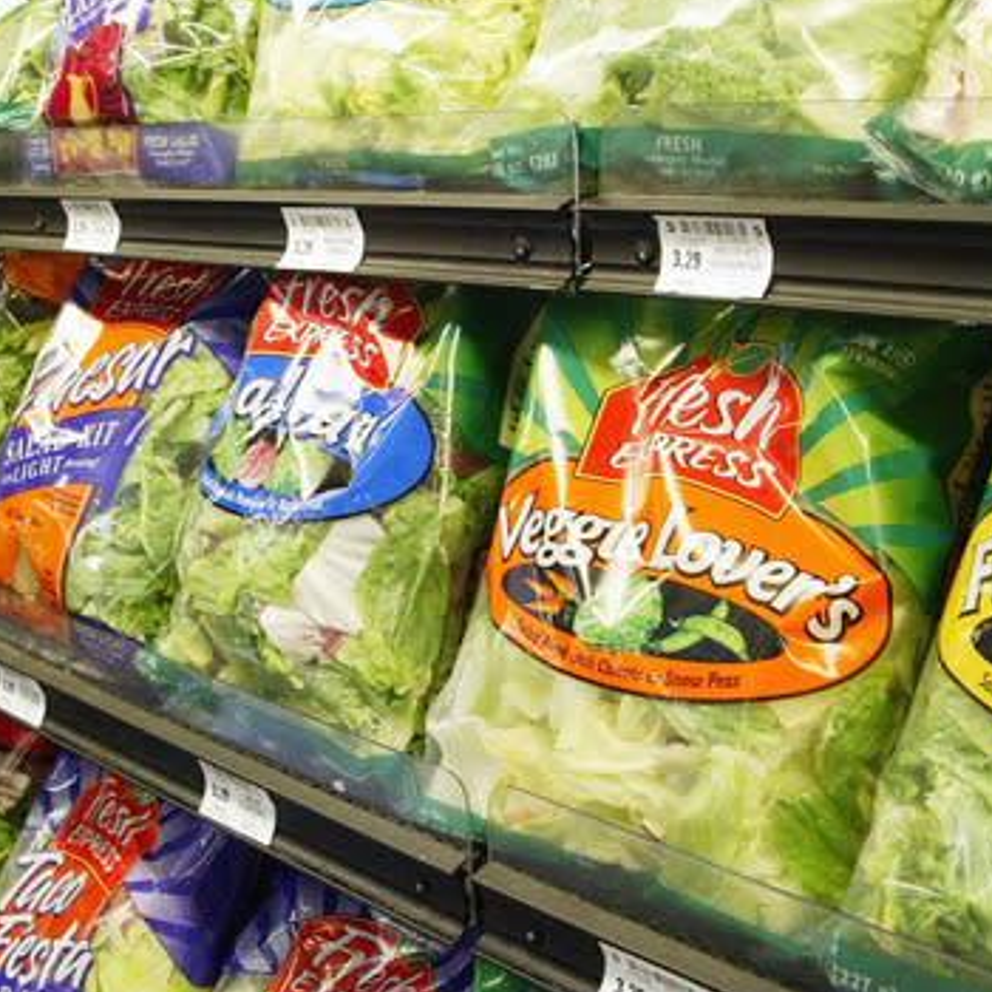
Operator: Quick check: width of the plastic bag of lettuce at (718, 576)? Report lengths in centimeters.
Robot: 23.3
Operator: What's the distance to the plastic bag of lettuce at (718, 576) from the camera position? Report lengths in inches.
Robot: 23.6
